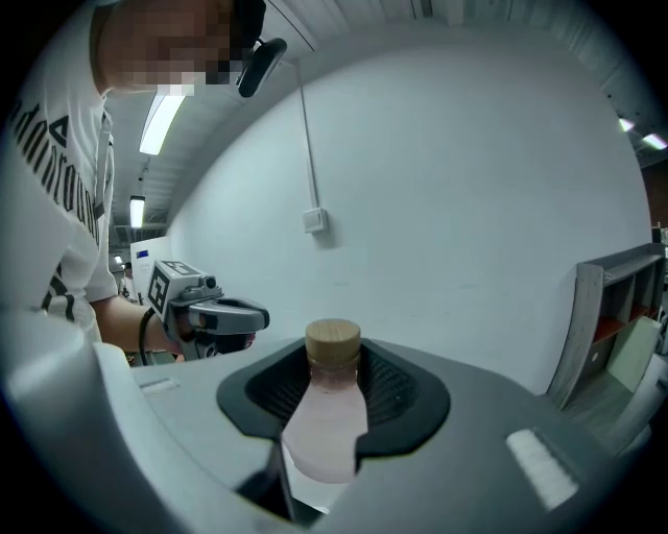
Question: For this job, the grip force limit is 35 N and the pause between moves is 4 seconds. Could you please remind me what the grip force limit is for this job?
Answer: The grip force limit is 35 N.

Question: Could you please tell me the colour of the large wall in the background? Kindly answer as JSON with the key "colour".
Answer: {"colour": "white"}

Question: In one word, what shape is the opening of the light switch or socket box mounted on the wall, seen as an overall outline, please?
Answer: Square

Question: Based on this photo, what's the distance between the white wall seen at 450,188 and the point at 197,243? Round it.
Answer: 78 inches.

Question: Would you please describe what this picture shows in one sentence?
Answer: A wide-angle view from a gripper shows a bottle with a wooden stopper held between dark jaws, with a person in a printed white shirt holding another gripper device on the left and a plain wall behind.

